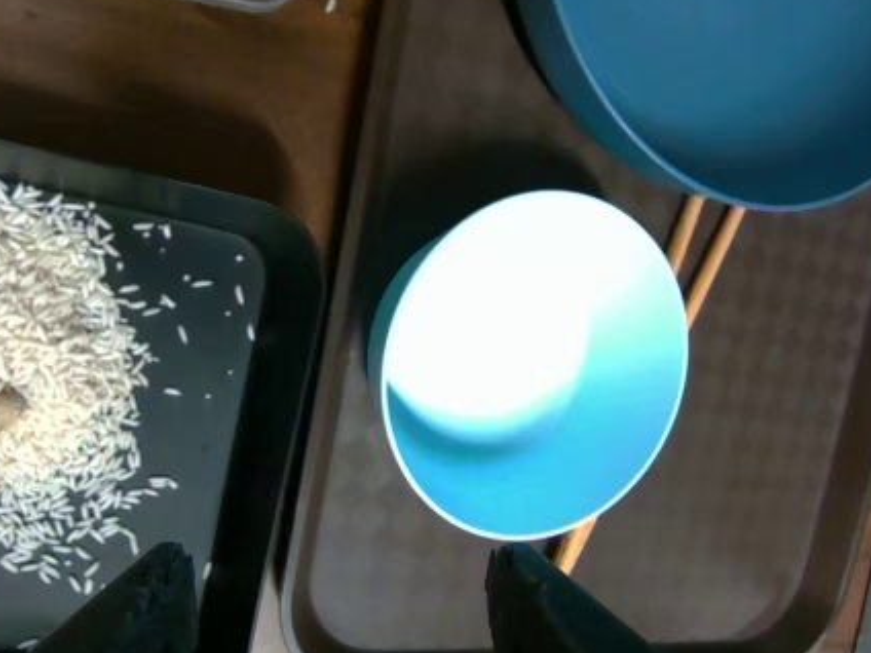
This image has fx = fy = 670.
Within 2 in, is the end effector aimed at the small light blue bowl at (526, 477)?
No
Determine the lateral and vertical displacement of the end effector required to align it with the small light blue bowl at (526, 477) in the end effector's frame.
2.9 in right and 3.5 in down
